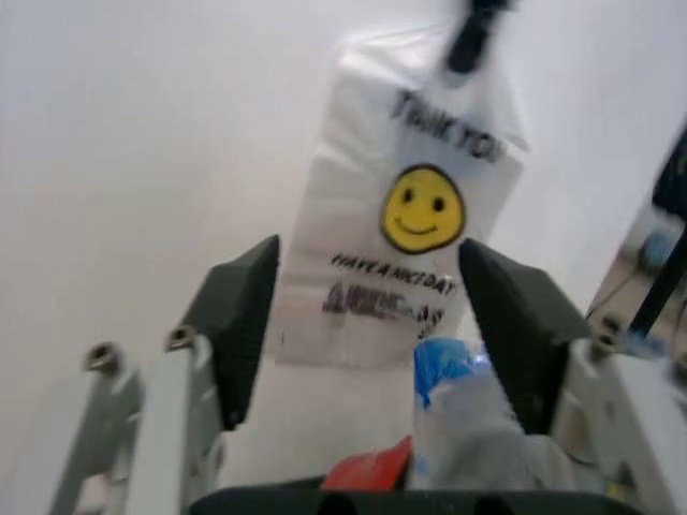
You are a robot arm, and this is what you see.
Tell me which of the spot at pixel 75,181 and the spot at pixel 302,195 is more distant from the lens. the spot at pixel 302,195
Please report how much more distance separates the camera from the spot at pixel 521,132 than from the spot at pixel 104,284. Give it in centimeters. about 12.2 cm
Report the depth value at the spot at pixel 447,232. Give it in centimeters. about 46.0 cm
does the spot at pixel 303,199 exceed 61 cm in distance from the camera no
